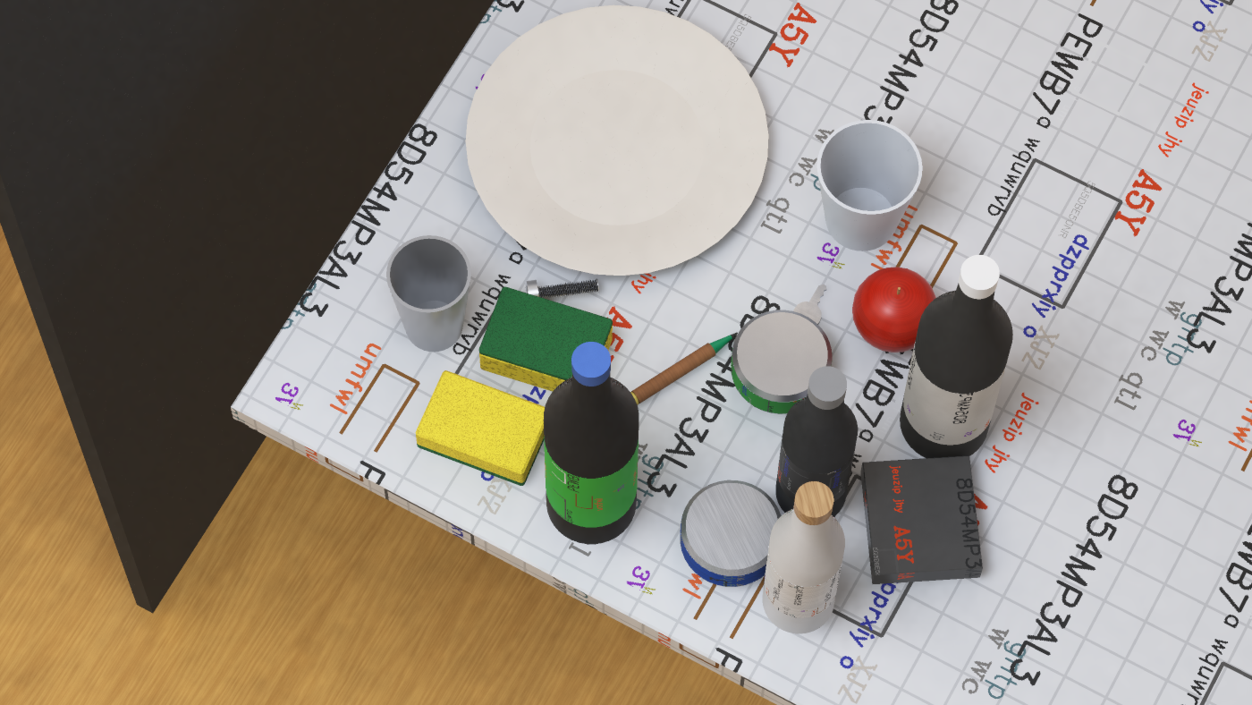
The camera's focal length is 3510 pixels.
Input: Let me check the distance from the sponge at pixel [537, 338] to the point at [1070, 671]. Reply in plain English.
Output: Estimated: 0.53 m.
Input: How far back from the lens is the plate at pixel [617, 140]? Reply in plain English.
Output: Somewhere near 3.08 m.
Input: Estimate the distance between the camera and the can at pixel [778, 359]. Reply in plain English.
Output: 2.97 m or so.
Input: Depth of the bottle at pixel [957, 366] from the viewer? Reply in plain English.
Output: Roughly 2.79 m from the viewpoint.
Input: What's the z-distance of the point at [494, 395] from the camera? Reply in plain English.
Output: Close to 2.95 m.
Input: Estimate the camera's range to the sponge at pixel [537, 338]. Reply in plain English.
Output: About 2.97 m from the camera.
